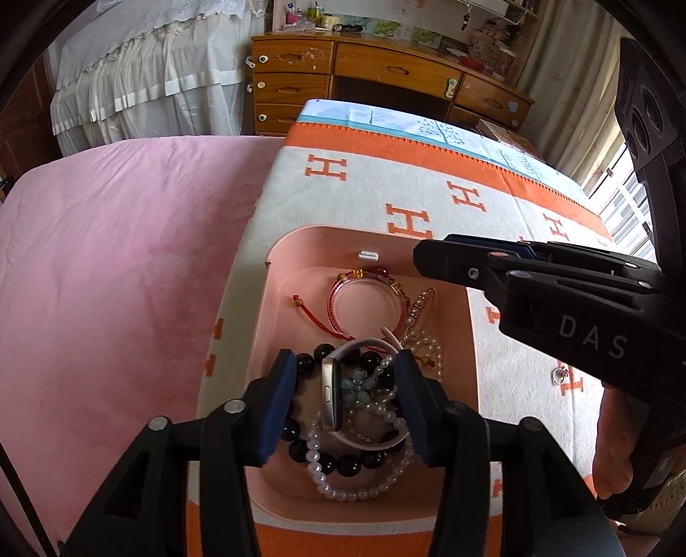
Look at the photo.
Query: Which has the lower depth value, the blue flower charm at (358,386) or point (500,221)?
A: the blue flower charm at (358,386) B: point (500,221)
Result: A
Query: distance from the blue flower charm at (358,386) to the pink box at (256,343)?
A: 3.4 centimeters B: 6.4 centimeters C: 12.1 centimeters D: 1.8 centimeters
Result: B
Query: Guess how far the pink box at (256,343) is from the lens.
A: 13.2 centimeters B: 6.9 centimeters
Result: A
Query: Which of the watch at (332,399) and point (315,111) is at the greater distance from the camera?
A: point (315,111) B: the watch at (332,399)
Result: A
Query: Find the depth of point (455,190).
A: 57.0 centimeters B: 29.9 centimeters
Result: B
